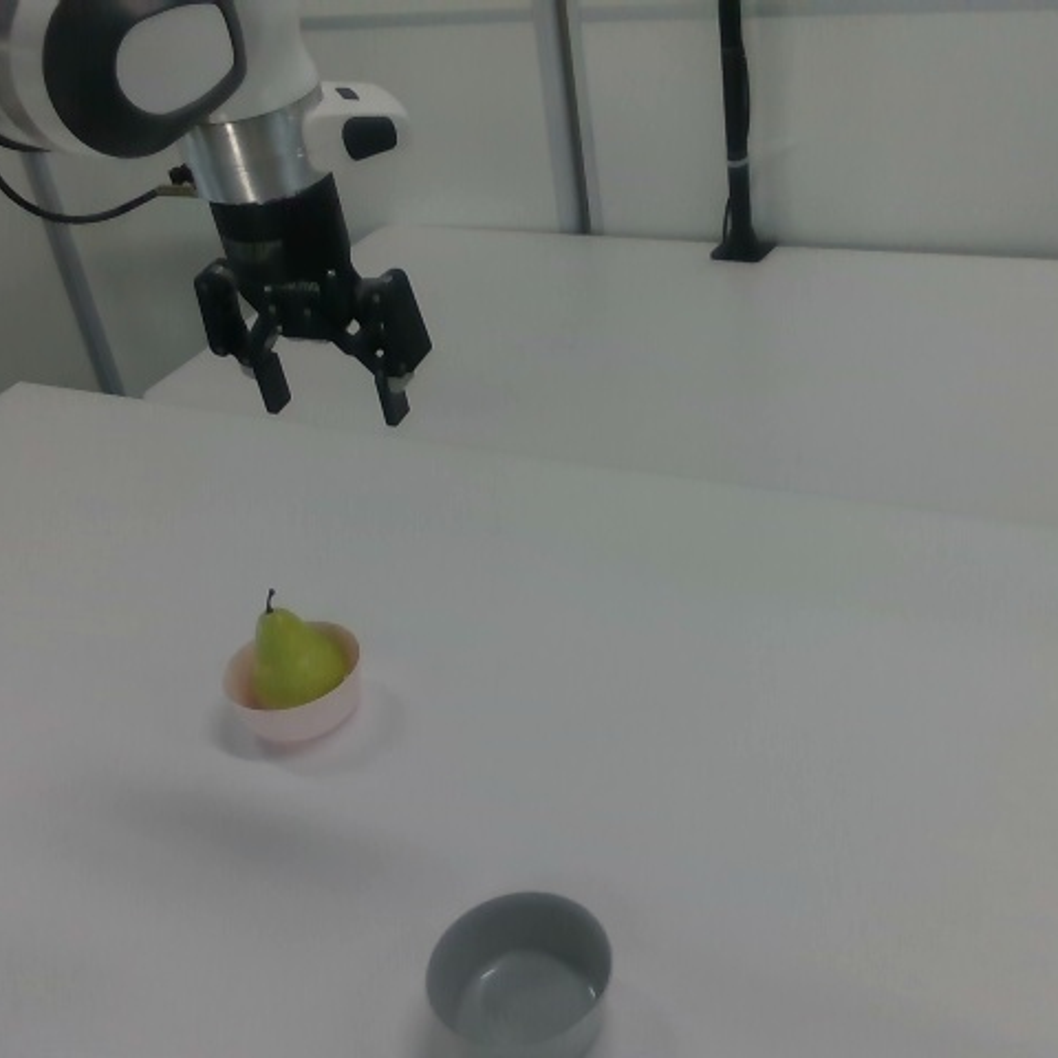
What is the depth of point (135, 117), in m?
0.651
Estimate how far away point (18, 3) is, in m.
0.636
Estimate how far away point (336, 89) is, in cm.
78.4
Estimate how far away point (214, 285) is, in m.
0.849
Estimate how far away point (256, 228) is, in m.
0.773
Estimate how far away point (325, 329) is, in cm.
83.0
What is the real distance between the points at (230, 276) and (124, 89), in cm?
21.6
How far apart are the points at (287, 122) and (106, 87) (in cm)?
12.3
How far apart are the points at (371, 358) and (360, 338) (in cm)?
1.4
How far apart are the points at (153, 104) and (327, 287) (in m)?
0.182
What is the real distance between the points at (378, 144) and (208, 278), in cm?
15.1
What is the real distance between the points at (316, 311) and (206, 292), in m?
0.085
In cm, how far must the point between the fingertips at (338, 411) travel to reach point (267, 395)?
4.8
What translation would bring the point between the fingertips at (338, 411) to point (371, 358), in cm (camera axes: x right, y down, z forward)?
3.0, -2.8, -5.8
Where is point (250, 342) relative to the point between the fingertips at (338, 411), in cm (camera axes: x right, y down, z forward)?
-5.3, -4.2, -2.7
